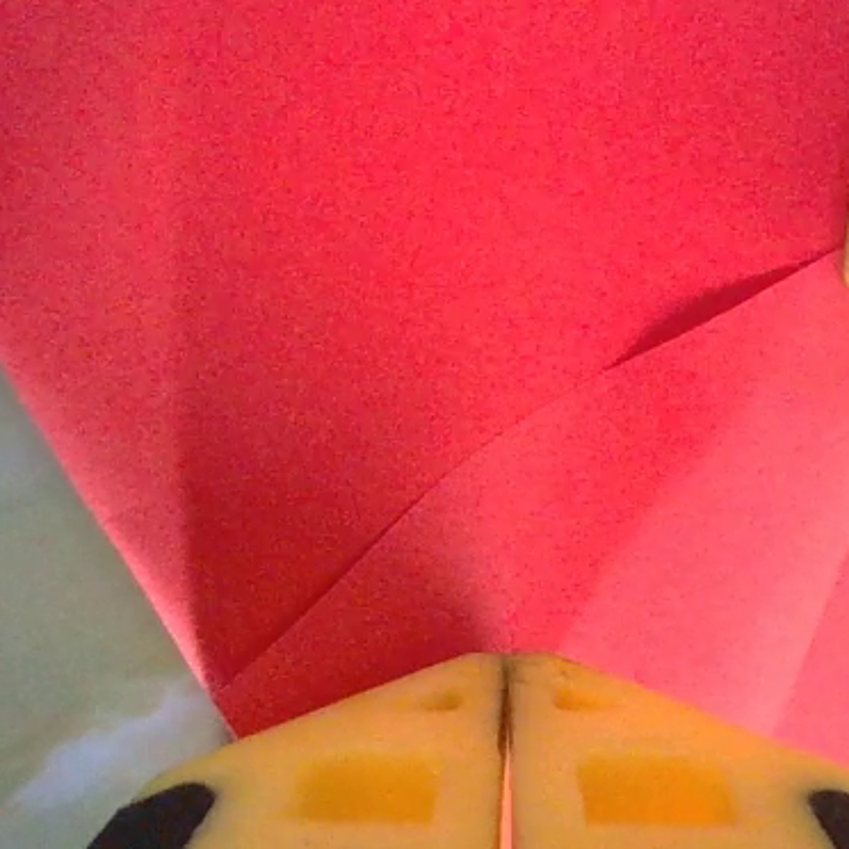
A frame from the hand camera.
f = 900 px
### Distance, please: fingertips to the red sheet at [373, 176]. (Unit: metres) Digits only.
0.050

